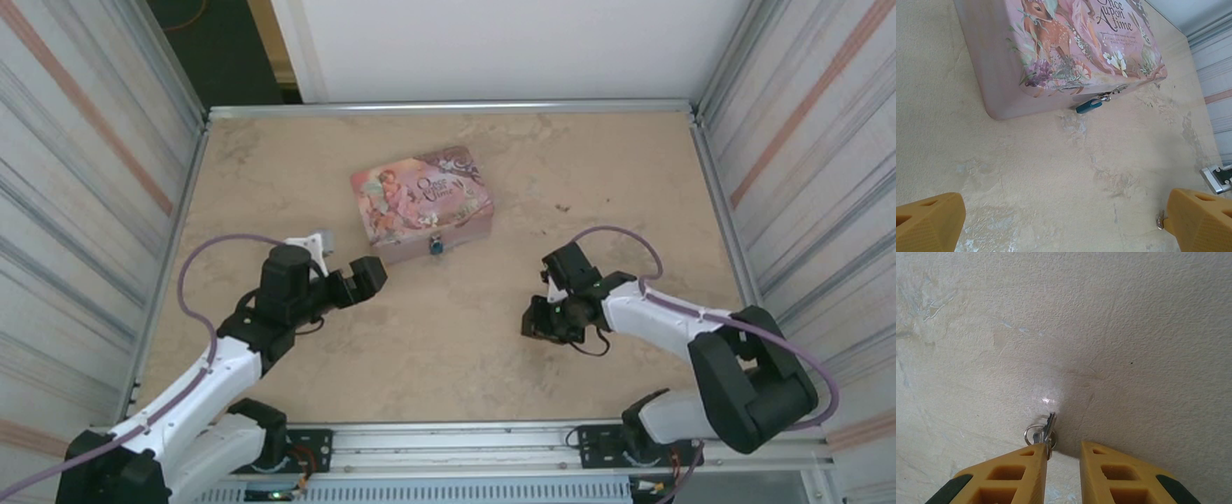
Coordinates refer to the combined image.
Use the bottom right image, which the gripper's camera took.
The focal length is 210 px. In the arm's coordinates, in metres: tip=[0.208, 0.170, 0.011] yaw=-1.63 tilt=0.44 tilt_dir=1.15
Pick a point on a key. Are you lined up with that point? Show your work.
Key: pixel (1045, 430)
Going straight down, the gripper lands at: (1066, 447)
Error right in the picture ≈ -0.009 m
Error up in the picture ≈ 0.007 m
Picture right, in the arm's axes = (cos(yaw), sin(yaw)) = (cos(-1.63), sin(-1.63)) = (-0.059, -0.998)
Picture up, in the arm's axes = (-sin(yaw), cos(yaw)) = (0.998, -0.059)
Move = error right * picture right + error up * picture up = -0.009 * (-0.059, -0.998) + 0.007 * (0.998, -0.059) = (0.008, 0.009) m
Target = tip + move = (0.208, 0.170) + (0.008, 0.009) = (0.216, 0.179) m
Distance to move = sqrt(0.008^2 + 0.009^2) = 0.012 m
Lined up (within 0.02 m)? 0.012 < 0.02, so yes
